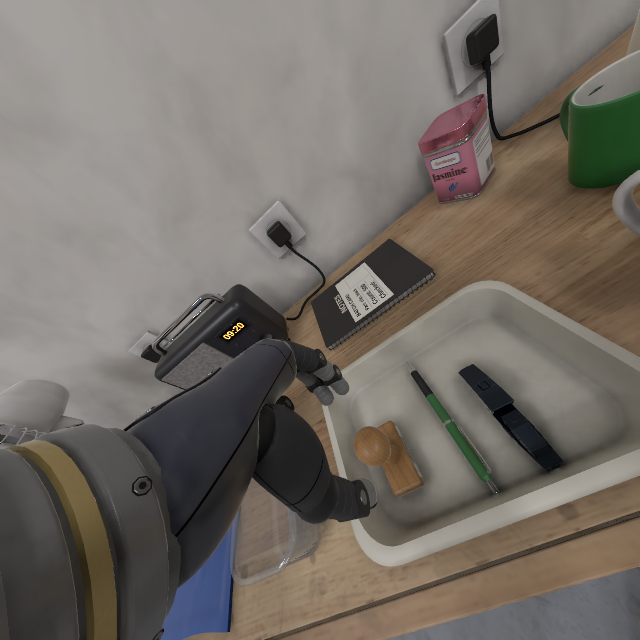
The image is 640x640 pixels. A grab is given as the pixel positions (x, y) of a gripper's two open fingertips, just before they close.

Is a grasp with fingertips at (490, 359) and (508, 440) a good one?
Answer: No

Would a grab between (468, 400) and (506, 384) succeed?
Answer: Yes

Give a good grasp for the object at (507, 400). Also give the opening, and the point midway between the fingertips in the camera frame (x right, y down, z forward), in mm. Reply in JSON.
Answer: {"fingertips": [[465, 402], [506, 381]], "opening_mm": 41, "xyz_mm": [162, 71, 220]}

